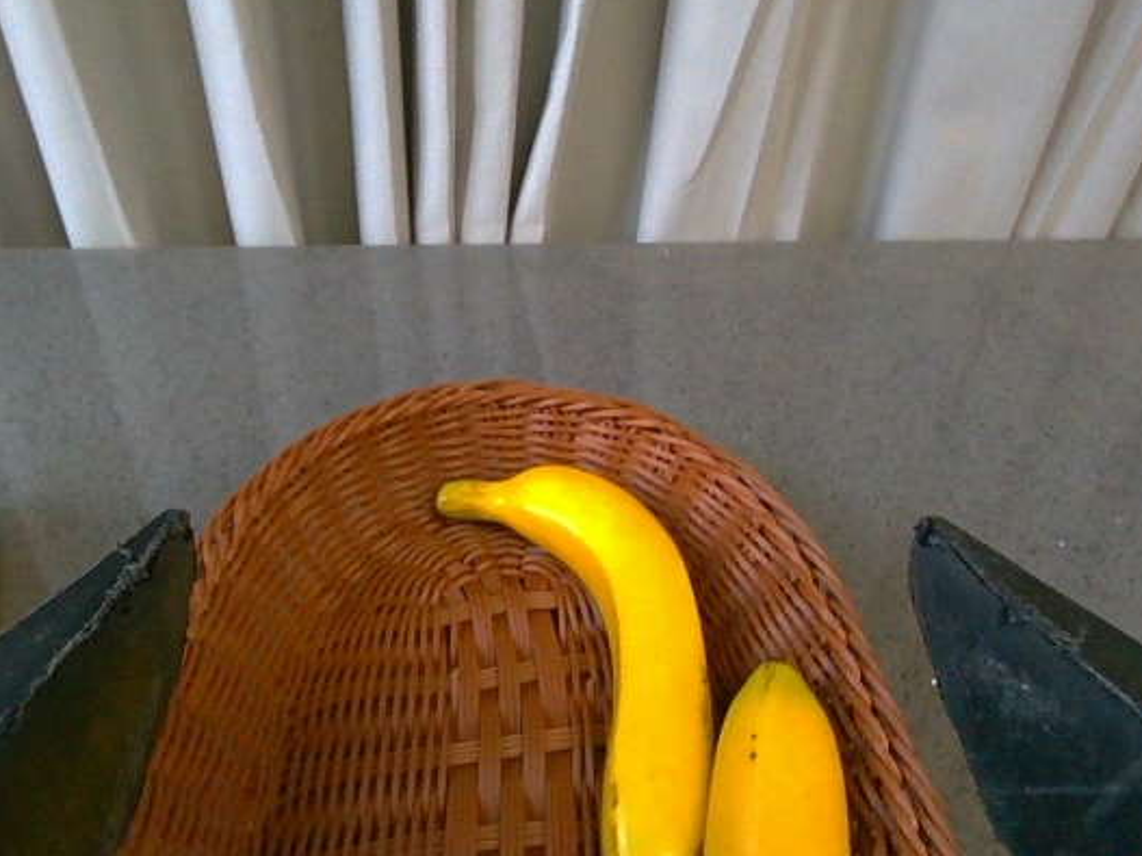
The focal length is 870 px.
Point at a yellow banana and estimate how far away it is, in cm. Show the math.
Pixel: (776, 802)
Opposite edges: (716, 758), (837, 758)
Size in pixels = 837 - 716 = 121 px
Actual size ≈ 3.3 cm
Distance from the camera = focal length × actual size / size in pixels = 870 × 3.3 / 121 = 23.7 cm
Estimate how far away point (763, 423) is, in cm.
47.1
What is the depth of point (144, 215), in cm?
65.9
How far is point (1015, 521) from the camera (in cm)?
40.9
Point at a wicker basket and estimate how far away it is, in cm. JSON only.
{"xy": [397, 681], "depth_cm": 32.4}
